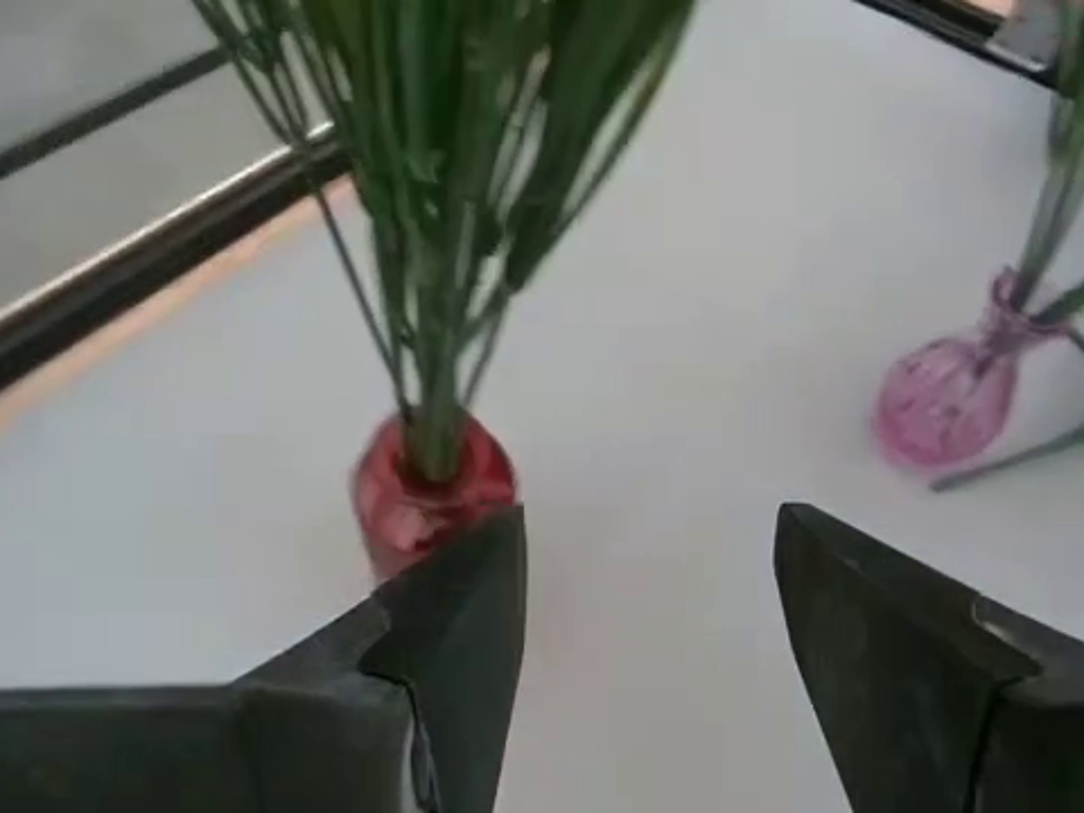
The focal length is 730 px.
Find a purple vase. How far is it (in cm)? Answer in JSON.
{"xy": [947, 396], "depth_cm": 35.3}
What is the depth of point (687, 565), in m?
0.348
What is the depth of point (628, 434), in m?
0.383
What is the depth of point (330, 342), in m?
0.390
